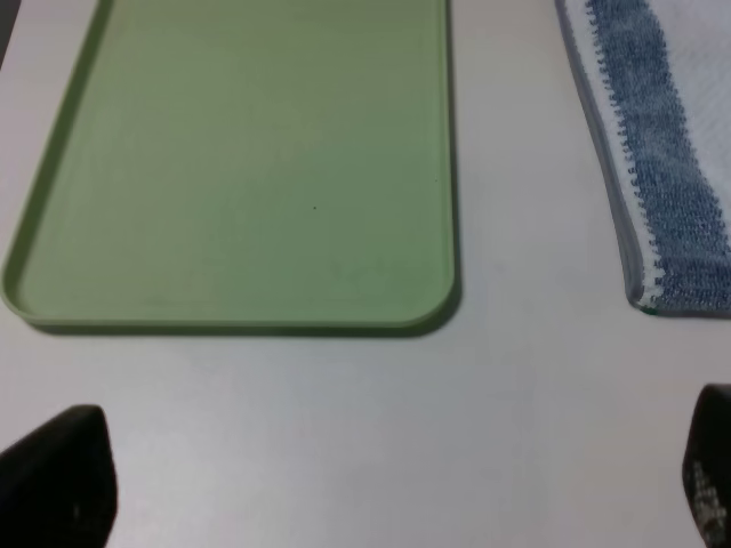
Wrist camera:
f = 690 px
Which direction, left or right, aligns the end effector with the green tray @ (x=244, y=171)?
The side of the gripper that the green tray is on is the left.
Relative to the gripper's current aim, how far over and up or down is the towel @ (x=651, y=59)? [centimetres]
The planar move that aligns the end effector with the towel is 19.0 cm right and 2.6 cm up.
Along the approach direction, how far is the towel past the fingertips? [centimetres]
Counting only the direction the gripper points, the towel is ahead of the jaw tips by 39.5 cm.
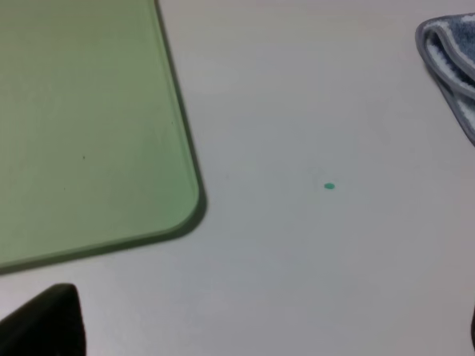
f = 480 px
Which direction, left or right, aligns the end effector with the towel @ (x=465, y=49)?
The side of the gripper that the towel @ (x=465, y=49) is on is the right.
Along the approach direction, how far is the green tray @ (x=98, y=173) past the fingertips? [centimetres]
Counting only the direction the gripper points, the green tray is ahead of the jaw tips by 26.3 cm.
